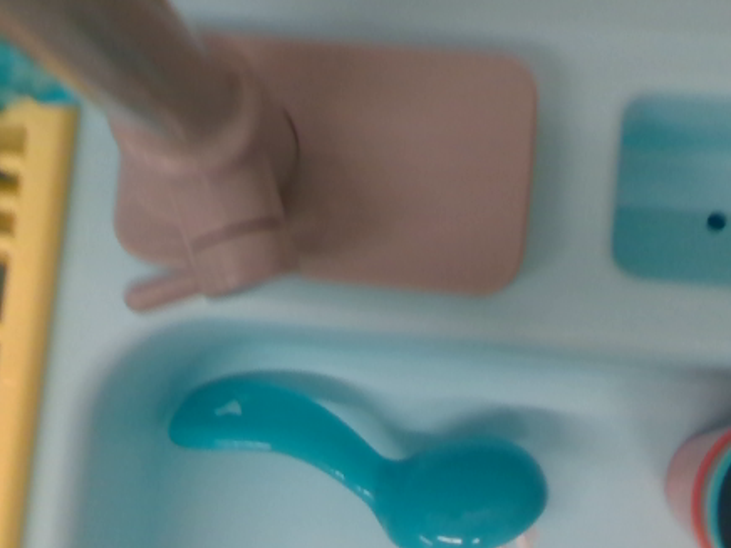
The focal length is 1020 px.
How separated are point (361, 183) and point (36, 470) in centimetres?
9.2

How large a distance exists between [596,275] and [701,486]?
4.8 centimetres

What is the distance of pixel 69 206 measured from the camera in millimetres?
221

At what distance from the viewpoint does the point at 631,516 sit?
0.879 ft

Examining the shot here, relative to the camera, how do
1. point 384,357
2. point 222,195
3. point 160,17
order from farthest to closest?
point 384,357, point 222,195, point 160,17

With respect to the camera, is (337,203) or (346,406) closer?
(337,203)

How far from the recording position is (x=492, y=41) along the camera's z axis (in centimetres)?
22.2

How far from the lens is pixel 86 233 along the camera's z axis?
221 mm

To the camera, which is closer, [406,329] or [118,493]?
[406,329]

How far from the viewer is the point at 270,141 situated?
18.0cm

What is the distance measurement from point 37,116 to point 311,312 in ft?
0.234

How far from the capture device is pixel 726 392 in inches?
10.25

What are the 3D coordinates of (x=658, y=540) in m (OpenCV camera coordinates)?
(0.075, 0.069, 0.267)

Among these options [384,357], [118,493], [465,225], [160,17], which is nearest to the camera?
[160,17]

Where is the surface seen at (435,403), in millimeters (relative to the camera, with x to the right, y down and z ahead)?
(19, 35, 275)

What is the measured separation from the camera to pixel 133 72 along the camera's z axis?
133 millimetres

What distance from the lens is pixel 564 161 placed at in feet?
0.714

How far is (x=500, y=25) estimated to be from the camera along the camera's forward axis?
8.77 inches

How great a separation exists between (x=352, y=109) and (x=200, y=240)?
52mm

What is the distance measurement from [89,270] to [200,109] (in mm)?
78

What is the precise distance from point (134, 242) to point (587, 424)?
0.132m

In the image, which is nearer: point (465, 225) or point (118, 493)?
point (465, 225)

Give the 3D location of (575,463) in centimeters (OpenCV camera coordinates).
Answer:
(5.5, 5.0, 27.1)
